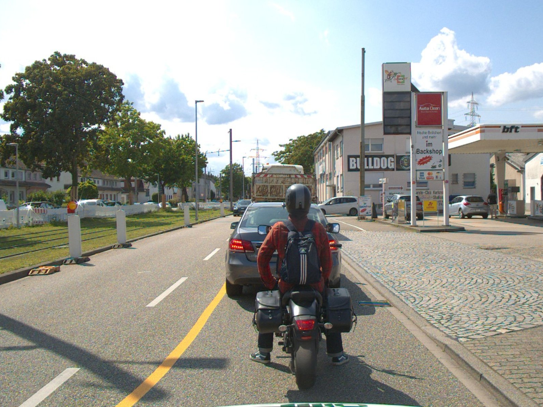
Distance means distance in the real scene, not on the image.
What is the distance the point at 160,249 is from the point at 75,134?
29.2m

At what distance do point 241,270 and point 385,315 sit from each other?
6.89ft

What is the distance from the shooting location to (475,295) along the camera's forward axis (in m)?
8.40

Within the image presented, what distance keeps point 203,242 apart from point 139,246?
2.16 m

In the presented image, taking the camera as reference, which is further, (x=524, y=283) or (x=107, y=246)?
(x=107, y=246)

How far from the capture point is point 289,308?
15.0ft

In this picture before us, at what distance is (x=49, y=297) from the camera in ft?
30.5

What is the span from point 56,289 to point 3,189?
210ft

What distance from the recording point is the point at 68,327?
6.88 metres

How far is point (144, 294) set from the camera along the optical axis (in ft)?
30.2

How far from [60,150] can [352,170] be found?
24479mm

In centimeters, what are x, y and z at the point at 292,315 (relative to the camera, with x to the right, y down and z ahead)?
(17, 87, 448)

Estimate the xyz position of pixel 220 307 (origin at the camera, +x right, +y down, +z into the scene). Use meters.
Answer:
(-0.73, 1.42, 7.93)

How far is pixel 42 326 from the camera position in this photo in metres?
6.95

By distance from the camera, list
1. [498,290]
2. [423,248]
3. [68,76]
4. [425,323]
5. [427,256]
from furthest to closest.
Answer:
[68,76]
[423,248]
[427,256]
[498,290]
[425,323]

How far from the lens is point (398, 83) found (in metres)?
25.2

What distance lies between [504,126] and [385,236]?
11750 mm

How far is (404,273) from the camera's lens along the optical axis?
1092 cm

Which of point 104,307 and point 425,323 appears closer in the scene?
point 425,323

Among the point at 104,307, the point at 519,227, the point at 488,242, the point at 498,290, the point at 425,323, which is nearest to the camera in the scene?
the point at 425,323

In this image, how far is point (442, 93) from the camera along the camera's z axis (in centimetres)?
2538

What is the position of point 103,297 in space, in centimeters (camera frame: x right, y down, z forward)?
(-272, 145, 901)

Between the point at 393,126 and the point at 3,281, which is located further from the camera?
the point at 393,126
